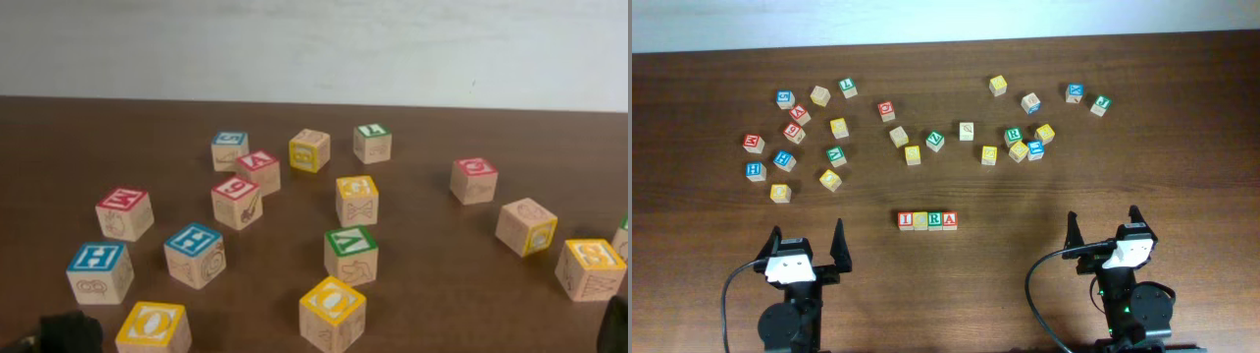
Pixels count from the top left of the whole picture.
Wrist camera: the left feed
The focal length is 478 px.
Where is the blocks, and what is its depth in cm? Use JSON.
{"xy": [333, 316], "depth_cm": 28.0}
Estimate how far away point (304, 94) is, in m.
0.64
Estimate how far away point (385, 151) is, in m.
0.51
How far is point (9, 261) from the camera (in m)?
0.37
